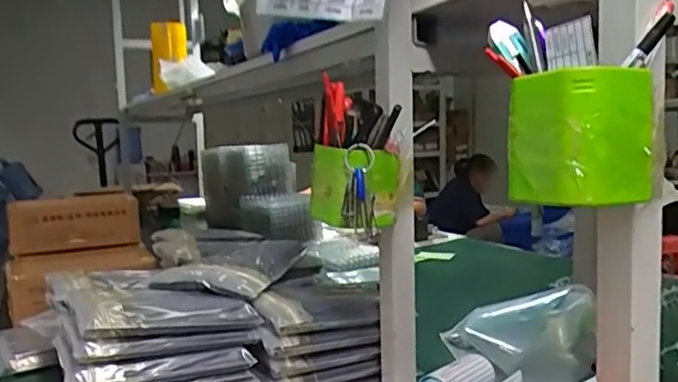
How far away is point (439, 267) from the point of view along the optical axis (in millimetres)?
1630

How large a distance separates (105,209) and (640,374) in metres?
1.308

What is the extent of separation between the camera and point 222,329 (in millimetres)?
662

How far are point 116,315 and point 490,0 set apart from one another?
489 mm

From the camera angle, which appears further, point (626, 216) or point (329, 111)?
point (329, 111)

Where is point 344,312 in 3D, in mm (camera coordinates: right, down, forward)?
(7, 141, 701)

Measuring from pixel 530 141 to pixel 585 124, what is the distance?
3.8 centimetres

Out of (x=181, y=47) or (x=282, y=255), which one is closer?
(x=282, y=255)

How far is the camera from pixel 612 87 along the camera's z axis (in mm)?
353

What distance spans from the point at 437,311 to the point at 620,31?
134.2 centimetres

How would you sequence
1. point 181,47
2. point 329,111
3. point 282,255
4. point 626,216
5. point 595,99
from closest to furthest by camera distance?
point 595,99, point 626,216, point 329,111, point 282,255, point 181,47

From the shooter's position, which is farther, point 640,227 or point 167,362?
point 167,362

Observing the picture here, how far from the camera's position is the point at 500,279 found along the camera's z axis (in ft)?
5.478

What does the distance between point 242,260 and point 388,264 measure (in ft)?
0.733

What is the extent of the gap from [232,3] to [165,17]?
1684 mm

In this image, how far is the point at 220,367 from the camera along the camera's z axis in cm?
65.0

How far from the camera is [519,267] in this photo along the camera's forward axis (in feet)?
5.432

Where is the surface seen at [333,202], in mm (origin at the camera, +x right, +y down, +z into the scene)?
(-6, 12, 636)

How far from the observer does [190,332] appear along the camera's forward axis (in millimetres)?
644

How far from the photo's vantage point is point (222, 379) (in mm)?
651

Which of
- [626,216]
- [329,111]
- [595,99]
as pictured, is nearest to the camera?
[595,99]

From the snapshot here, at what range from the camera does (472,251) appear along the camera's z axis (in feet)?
5.376

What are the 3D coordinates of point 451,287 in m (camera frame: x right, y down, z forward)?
(0.309, 0.265, 1.658)
